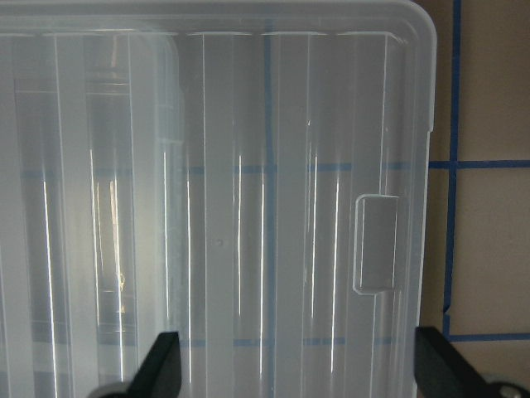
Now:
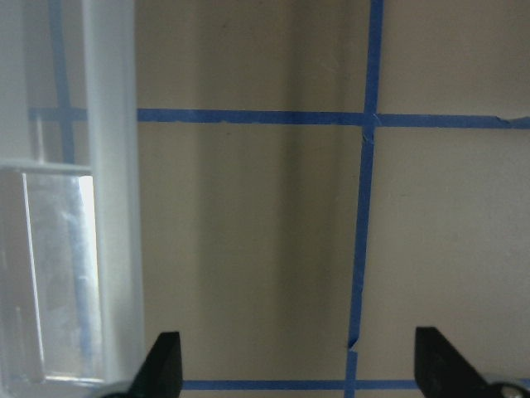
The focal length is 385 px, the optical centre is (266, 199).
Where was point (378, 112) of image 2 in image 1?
[458, 160]
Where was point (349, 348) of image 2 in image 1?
[444, 312]
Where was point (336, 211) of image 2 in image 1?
[434, 221]
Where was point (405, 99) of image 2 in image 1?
[474, 152]
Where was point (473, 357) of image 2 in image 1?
[526, 317]
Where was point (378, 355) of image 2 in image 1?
[463, 317]
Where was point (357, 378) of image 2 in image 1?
[450, 333]
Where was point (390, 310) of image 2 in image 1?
[470, 285]
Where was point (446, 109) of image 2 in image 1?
[499, 156]
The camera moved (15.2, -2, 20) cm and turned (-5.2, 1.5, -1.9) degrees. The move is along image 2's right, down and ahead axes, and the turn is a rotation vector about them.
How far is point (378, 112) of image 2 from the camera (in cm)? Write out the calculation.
Same point in image 1: (458, 160)
Lens distortion: small
Corrected for the turn = (458, 160) rotated by (5.2, -1.5, 1.9) degrees = (450, 131)
Disparity in x = 450 − 378 = 72 px
Pixels from centre = 450 − 266 = 184 px
Depth = (focal length × move right − pixels from centre × move ahead) / disparity = (385 × 15.2 − 184 × 20) / 72 = (5852 − 3680) / 72 = 2172 / 72 = 30.2 cm
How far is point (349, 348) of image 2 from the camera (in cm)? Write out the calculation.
Same point in image 1: (444, 312)
Lens distortion: small
Corrected for the turn = (444, 312) rotated by (5.2, -1.5, 1.9) degrees = (425, 279)
Disparity in x = 425 − 349 = 76 px
Pixels from centre = 425 − 266 = 159 px
Depth = (focal length × move right − pixels from centre × move ahead) / disparity = (385 × 15.2 − 159 × 20) / 76 = (5852 − 3180) / 76 = 2672 / 76 = 35.2 cm
